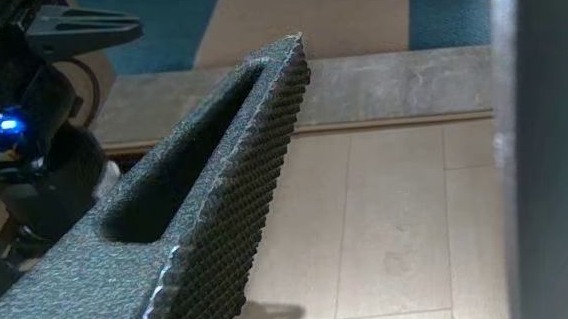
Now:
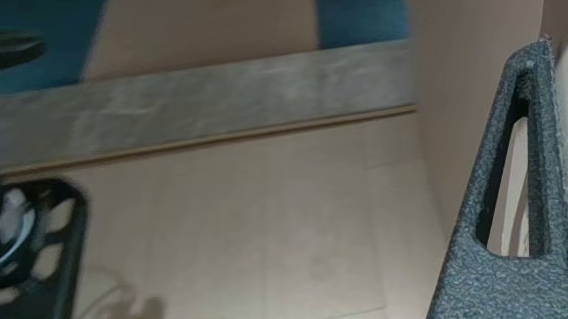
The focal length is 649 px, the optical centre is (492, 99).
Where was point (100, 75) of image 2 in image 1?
[209, 63]
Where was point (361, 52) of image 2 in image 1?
[449, 55]
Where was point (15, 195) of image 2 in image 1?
[112, 166]
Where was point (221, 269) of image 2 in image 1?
[301, 255]
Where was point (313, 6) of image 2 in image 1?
[406, 8]
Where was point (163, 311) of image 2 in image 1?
[246, 290]
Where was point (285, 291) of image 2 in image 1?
[358, 282]
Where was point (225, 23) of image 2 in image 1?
[323, 20]
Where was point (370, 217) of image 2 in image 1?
[445, 218]
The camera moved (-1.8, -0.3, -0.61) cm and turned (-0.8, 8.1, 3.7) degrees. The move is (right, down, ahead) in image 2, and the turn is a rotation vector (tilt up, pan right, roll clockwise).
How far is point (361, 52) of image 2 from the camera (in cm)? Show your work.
Same point in image 1: (449, 55)
Lens distortion: small
Corrected for the turn = (449, 55) rotated by (0.8, -8.1, -3.7) degrees = (352, 51)
Disparity in x = 352 - 361 = -9 px, too small to triangulate
Estimated depth ≈ 149.2 cm
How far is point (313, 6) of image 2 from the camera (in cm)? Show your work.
Same point in image 1: (406, 8)
Lens distortion: small
Corrected for the turn = (406, 8) rotated by (0.8, -8.1, -3.7) degrees = (304, 5)
Disparity in x = 304 - 313 = -9 px, too small to triangulate
Estimated depth ≈ 159.8 cm
